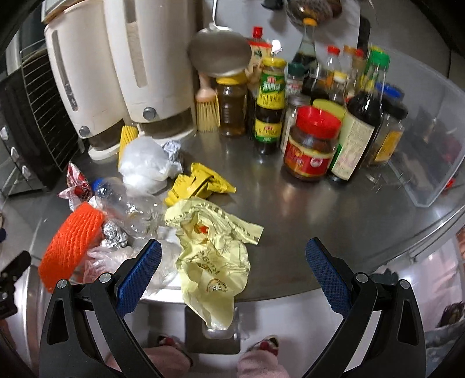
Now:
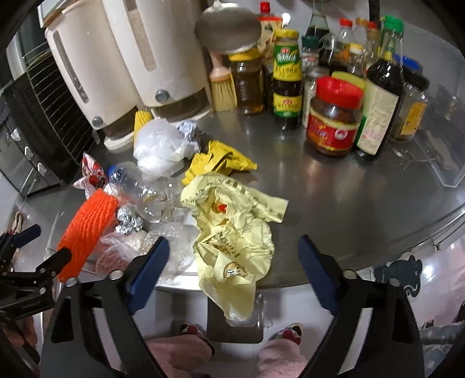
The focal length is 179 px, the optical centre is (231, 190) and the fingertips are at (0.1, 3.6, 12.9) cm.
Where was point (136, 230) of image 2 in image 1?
[122, 245]
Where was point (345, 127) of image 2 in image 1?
[321, 155]
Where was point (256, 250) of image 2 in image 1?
[234, 268]
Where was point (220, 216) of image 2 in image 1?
[201, 235]
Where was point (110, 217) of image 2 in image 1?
[97, 231]
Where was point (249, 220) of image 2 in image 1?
[228, 242]
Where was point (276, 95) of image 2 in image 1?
[258, 121]
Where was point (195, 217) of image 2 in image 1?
[178, 236]
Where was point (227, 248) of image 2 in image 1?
[209, 266]
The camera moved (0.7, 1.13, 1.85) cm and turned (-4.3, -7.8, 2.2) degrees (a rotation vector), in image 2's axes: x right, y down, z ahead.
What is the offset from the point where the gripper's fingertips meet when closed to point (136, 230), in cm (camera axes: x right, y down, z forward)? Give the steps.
Same point in image 1: (122, 245)
Lens distortion: too large to triangulate
Depth by eye ≈ 21.1 cm
Right of the camera ≈ -12.7 cm
Down from the camera ≈ 5.2 cm
Offset = (right, down, depth) - fingertips = (-12.7, 5.2, 21.1) - (0.1, 3.6, 12.9) = (-12.8, 1.6, 8.2) cm
Between the fingers? no
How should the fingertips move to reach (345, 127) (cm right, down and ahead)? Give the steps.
Same point in image 1: (321, 155)
Lens distortion: too large to triangulate
Depth by eye ≈ 19.9 cm
Right of the camera ≈ 15.7 cm
Down from the camera ≈ -8.8 cm
Offset = (right, down, depth) - fingertips = (15.7, -8.8, 19.9) - (0.1, 3.6, 12.9) = (15.6, -12.4, 7.0) cm
Between the fingers? no
